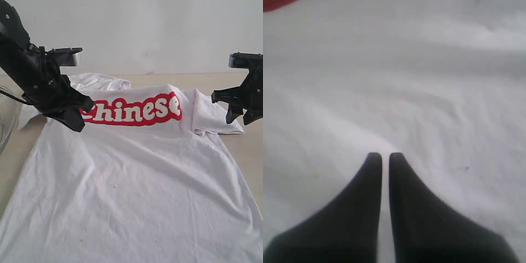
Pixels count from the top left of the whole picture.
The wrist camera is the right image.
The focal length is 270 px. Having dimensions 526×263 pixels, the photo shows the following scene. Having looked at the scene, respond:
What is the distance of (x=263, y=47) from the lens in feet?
0.585

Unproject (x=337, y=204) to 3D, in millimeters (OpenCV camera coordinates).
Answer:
(-17, 22, 82)

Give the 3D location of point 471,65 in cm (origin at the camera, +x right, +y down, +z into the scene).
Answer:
(6.5, -5.6, 22.7)

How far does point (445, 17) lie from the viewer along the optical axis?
0.215 m

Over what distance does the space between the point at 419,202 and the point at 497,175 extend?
185mm

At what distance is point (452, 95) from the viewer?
22.5 cm

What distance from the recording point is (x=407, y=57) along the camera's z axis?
0.209 m

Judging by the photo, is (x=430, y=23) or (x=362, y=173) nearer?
(x=362, y=173)

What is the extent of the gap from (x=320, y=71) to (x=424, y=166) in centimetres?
11.1

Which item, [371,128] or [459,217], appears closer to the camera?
[459,217]

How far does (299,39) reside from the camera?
0.605 feet

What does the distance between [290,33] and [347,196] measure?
14.0 cm

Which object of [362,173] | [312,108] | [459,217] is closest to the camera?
[459,217]

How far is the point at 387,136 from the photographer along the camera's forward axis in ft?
0.695

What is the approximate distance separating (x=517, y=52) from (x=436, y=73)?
0.261ft

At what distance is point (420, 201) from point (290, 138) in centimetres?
13.4

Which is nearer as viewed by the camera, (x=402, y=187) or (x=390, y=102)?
(x=402, y=187)

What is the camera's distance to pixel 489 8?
226mm

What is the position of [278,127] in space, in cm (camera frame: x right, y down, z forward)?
(-8.0, -0.3, 18.6)

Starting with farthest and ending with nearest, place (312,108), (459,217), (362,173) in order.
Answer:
(312,108) > (362,173) > (459,217)

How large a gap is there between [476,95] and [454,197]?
0.089 m

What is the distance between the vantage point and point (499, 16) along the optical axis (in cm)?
22.9

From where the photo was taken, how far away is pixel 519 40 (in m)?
0.238
